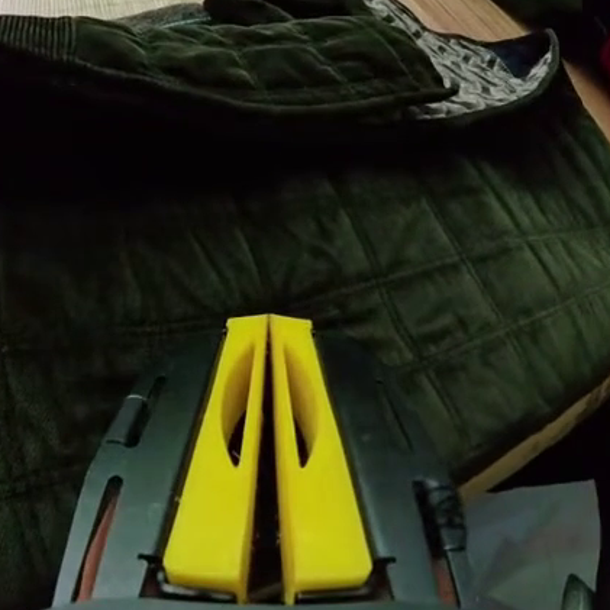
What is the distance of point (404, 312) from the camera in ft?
0.610

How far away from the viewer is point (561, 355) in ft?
0.694

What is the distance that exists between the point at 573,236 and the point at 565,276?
0.054 m

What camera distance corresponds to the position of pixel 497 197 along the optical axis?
26.0 cm

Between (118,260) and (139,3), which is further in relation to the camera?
(139,3)

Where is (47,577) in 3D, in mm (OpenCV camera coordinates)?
(-78, 84, 92)

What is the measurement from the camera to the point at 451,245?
219mm

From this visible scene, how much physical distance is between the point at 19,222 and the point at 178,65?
0.359 feet

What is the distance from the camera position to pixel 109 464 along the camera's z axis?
2.82 inches

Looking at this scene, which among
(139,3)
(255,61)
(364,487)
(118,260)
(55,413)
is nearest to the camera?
(364,487)

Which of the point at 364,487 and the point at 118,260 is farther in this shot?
the point at 118,260

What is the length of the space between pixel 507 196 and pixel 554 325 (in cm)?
9.8

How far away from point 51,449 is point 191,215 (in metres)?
0.113

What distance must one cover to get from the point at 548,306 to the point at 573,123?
29.8cm

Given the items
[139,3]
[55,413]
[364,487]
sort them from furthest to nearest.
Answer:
[139,3] → [55,413] → [364,487]

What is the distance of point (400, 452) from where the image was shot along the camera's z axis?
8.2 centimetres

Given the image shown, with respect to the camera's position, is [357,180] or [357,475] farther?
[357,180]

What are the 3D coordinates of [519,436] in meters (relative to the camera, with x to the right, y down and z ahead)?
(0.109, 0.064, 0.185)

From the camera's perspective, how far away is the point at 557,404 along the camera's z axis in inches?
7.84

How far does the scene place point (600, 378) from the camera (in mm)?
234

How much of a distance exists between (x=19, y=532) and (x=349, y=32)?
0.317 metres

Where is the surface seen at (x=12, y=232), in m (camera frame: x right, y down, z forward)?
(-0.118, -0.031, 0.139)

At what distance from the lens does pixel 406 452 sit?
0.082m
